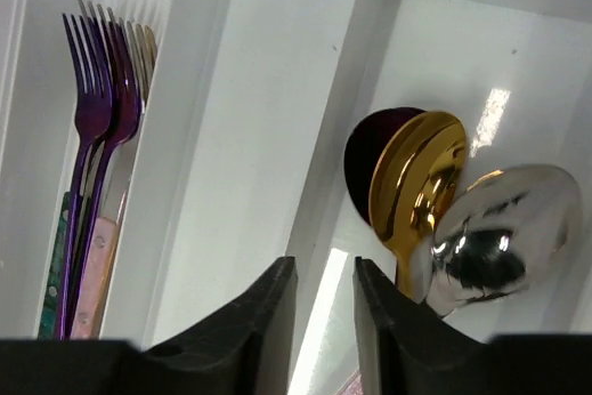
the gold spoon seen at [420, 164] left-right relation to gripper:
right
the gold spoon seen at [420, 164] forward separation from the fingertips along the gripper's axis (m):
0.036
